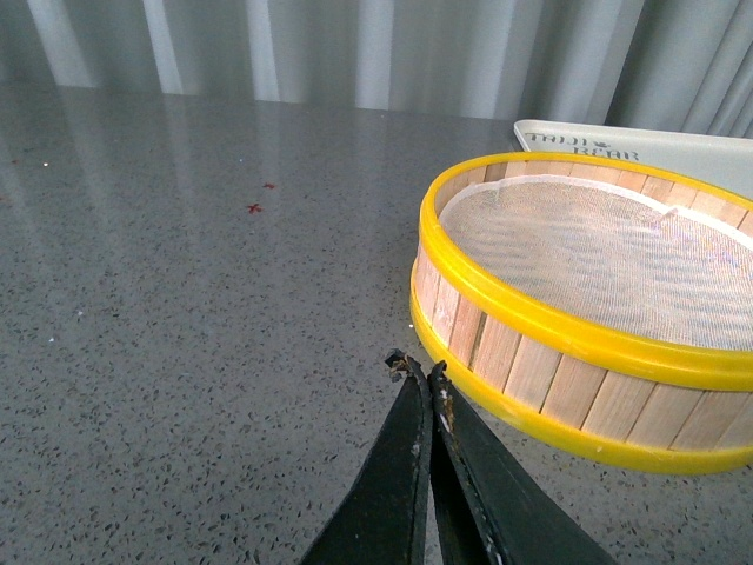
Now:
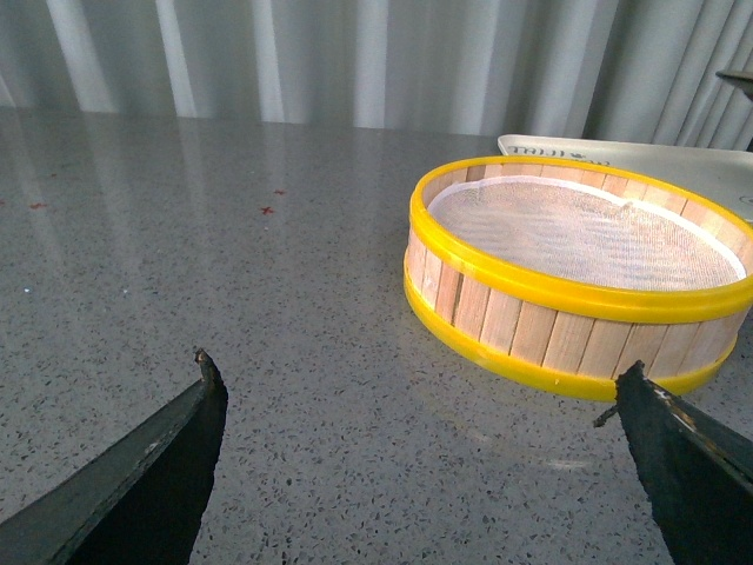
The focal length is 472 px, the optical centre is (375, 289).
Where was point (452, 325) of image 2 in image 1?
[469, 369]
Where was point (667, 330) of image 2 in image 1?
[748, 398]
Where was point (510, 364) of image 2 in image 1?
[540, 423]
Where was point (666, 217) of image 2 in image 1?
[719, 229]
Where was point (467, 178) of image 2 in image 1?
[486, 178]
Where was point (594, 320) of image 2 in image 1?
[655, 384]
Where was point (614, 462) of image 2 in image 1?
[676, 564]
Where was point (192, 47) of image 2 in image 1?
[176, 16]
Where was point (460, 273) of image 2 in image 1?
[483, 312]
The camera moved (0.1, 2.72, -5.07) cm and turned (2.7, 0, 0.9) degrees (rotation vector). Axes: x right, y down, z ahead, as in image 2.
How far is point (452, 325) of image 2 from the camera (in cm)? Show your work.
Match in image 1: (469, 369)
Lens distortion: small
Corrected for the turn = (469, 369) rotated by (-2.7, 0, -0.9) degrees = (471, 391)
Shift in y = 391 − 325 = 66 px
Pixels from centre = 391 − 289 = 102 px
Depth = (focal length × move down − pixels from centre × move ahead) / shift = (472 × 2.72 − 102 × (-5.07)) / 66 = (1283.84 − (-517.14)) / 66 = 1800.98 / 66 = 27.3 cm
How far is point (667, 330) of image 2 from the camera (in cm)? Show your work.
Match in image 1: (748, 398)
Lens distortion: small
Corrected for the turn = (748, 398) rotated by (-2.7, 0, -0.9) degrees = (754, 416)
Shift in x = 754 − 667 = 87 px
Pixels from centre = 754 − 375 = 379 px
Depth = (focal length × move right − pixels from centre × move ahead) / shift = (472 × 0.1 − 379 × (-5.07)) / 87 = (47.2 − (-1921.53)) / 87 = 1968.73 / 87 = 22.6 cm
